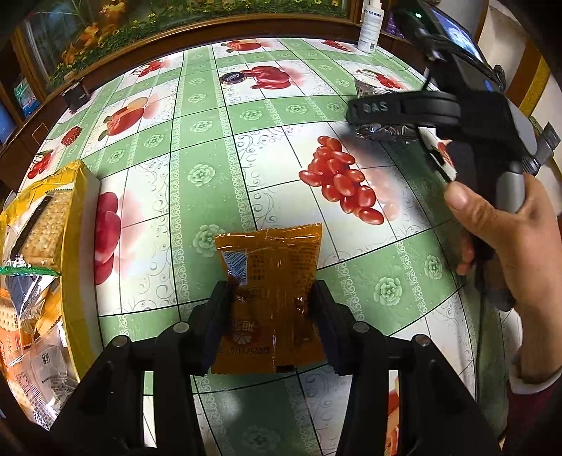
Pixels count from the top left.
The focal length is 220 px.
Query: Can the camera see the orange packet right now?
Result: Yes.
